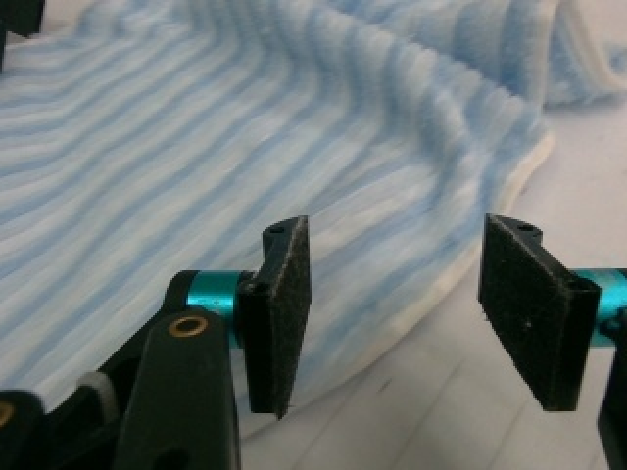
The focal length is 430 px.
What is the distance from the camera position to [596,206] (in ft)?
0.47

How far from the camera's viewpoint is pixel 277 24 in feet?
0.67

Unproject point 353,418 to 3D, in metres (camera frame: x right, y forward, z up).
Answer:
(0.011, 0.114, -0.049)

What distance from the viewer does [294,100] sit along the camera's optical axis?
0.638ft

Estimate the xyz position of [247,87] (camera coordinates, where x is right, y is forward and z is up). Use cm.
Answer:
(-3.1, 20.5, 7.0)

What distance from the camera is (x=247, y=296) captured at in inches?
2.86

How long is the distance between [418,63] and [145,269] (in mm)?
132

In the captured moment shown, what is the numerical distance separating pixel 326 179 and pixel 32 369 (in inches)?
4.42

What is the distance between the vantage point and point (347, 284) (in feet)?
0.45

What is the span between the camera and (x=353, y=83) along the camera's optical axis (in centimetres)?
18.6

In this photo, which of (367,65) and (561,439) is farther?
(367,65)

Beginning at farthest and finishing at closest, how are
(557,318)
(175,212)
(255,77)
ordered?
1. (255,77)
2. (175,212)
3. (557,318)

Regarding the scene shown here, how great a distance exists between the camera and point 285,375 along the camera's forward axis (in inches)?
3.11

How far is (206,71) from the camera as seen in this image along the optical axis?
0.706 ft

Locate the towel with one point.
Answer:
(181, 128)

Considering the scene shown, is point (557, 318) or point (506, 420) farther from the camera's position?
point (506, 420)

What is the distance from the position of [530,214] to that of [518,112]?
1.84 inches

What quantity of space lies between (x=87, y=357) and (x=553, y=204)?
0.16 m
